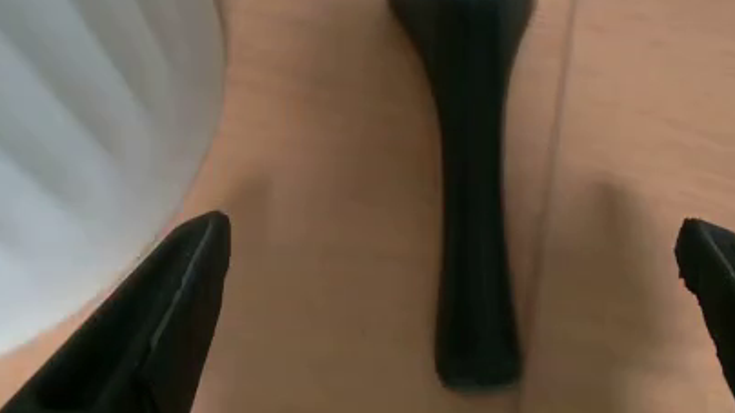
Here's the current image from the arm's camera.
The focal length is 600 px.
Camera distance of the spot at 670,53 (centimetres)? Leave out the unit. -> 19.7
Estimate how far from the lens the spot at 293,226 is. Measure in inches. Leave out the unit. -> 6.5
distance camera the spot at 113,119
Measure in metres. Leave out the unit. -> 0.137
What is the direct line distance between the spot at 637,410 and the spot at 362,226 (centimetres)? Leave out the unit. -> 8.6
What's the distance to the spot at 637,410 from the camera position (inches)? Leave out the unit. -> 5.6
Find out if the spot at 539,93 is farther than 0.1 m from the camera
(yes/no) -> Yes.
